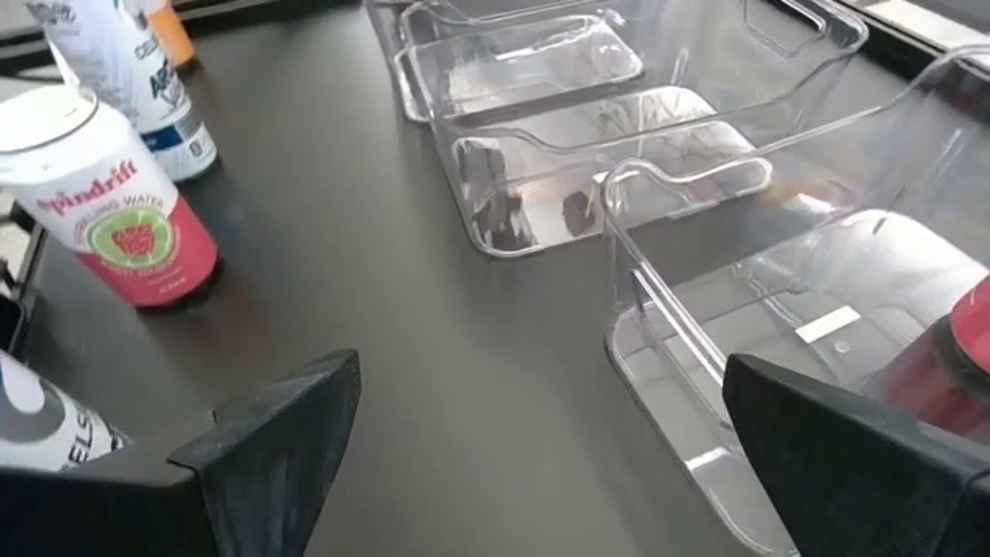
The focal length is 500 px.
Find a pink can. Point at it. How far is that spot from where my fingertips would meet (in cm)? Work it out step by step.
Where the fingertips would meet: pixel (545, 368), depth ≈ 10.9 cm
Pink can: pixel (133, 201), depth ≈ 27.2 cm
Forward = object depth − fingertip depth = 27.2 − 10.9 = 16.3 cm
Right of the fingertips ≈ -20.9 cm
Down from the fingertips ≈ -6.3 cm
Straight-line distance = √(forward² + right² + down²) = √(16.3² + (-20.9)² + (-6.3)²) = 27.2 cm
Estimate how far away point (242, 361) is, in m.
0.30
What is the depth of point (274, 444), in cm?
7.3
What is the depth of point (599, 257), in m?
0.33
